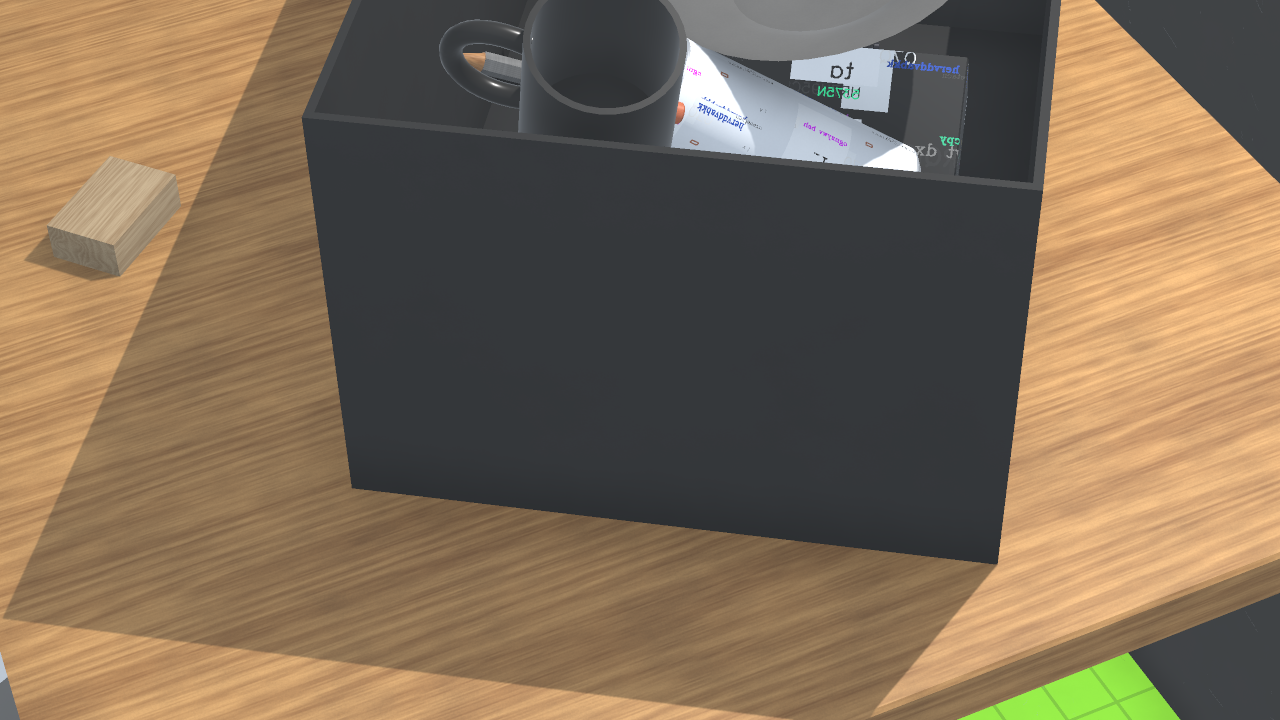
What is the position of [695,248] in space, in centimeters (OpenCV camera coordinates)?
(2.3, -4.6, 106.0)

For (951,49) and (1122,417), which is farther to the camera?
(951,49)

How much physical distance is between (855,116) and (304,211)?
11.63 inches

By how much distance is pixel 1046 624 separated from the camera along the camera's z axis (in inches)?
44.69

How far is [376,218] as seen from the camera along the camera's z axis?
1080 millimetres

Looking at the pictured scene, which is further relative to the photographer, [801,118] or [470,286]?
[801,118]

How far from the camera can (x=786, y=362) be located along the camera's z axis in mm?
1096

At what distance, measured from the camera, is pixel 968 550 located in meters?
1.16

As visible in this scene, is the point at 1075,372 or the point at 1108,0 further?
the point at 1108,0

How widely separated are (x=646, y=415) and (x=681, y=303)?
7.1 centimetres

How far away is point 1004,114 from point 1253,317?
0.630ft

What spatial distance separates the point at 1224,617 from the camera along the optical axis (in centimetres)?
181.7

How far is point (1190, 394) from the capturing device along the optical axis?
1.24 m

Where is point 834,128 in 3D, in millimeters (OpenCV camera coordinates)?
(90, -108, 1197)

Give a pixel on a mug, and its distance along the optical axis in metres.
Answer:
(583, 68), 1.134 metres

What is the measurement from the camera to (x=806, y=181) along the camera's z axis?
3.365 ft

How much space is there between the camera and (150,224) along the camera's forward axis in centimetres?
132.4
